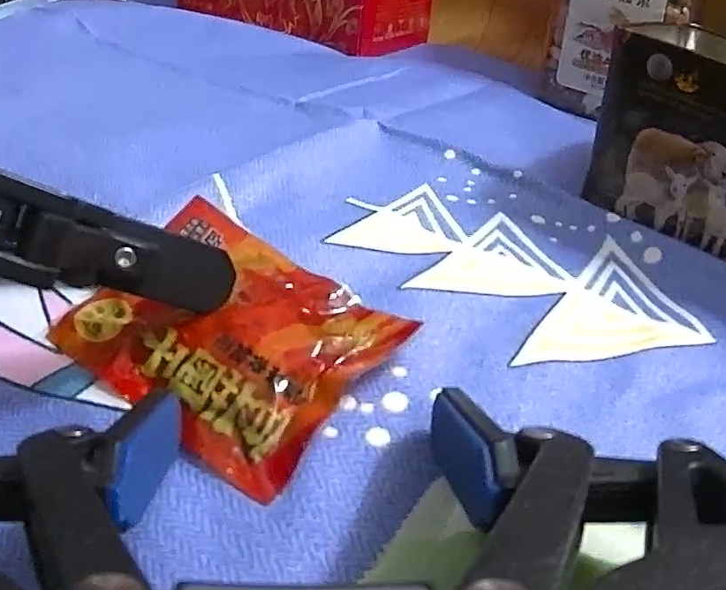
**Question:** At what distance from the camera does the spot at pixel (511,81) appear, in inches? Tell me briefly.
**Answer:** The distance between the lens and the spot at pixel (511,81) is 17.4 inches.

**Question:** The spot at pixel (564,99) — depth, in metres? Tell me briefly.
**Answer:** The distance between the lens and the spot at pixel (564,99) is 0.419 metres.

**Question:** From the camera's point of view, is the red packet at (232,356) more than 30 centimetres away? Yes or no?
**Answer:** No

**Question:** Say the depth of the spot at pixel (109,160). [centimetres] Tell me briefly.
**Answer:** The z-distance from the camera to the spot at pixel (109,160) is 27.9 centimetres.

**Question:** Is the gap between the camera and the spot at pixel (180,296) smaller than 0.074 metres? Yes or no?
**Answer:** No

